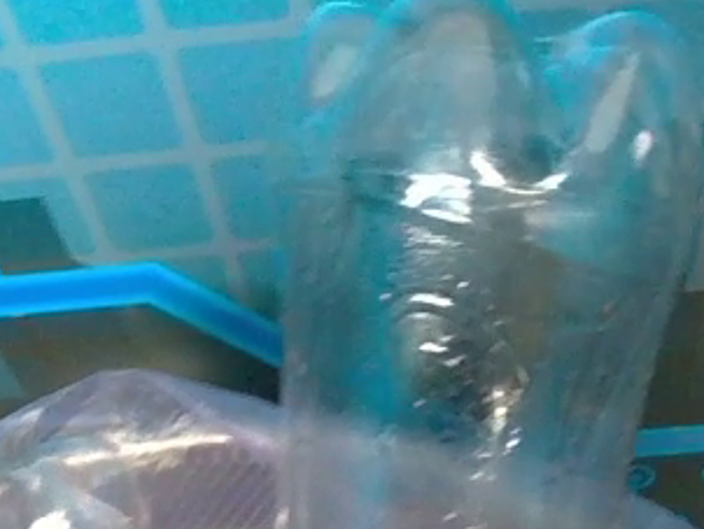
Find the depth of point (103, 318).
~31.1 cm.
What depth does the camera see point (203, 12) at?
~23.9 cm.
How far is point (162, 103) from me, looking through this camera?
~25.7 cm.
